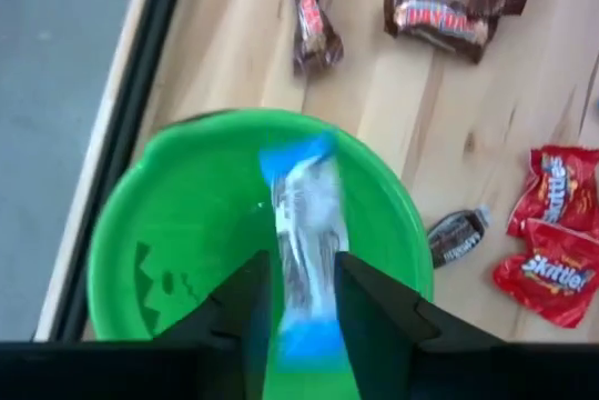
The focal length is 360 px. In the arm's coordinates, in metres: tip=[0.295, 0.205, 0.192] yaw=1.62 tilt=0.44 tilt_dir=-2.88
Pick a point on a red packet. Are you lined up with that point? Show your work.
Red packet: at (552, 277)
Spot straight below the gripper: (308, 245)
Gap right in the picture ≈ 0.187 m
Gap up in the picture ≈ -0.025 m
Picture right, in the arm's axes = (cos(yaw), sin(yaw)) = (cos(1.62), sin(1.62)) = (-0.049, 0.999)
Picture up, in the arm's axes = (-sin(yaw), cos(yaw)) = (-0.999, -0.049)
Move = gap right × picture right + gap up × picture up = 0.187 × (-0.049, 0.999) + (-0.025) × (-0.999, -0.049) = (0.016, 0.188) m
Goal = tip + move = (0.295, 0.205) + (0.016, 0.188) = (0.311, 0.393) m
Distance to move = √(0.016² + 0.188²) = 0.189 m
Lined up (within 0.02 m)? 0.189 ≥ 0.02, so no
